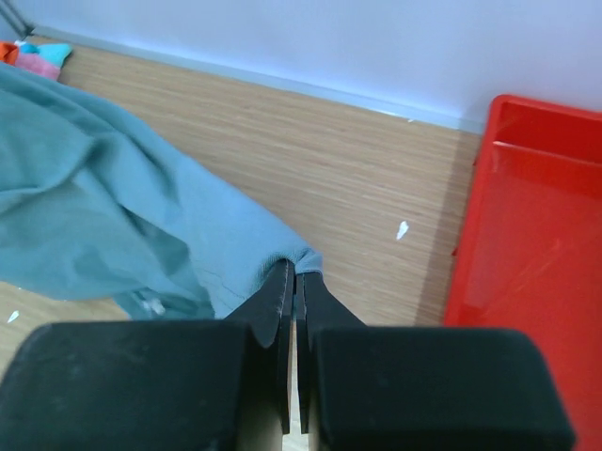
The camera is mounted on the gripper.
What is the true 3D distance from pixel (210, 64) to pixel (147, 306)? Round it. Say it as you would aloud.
Eighteen inches.
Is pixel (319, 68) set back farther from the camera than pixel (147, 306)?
Yes.
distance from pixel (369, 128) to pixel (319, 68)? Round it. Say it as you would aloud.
Five inches.
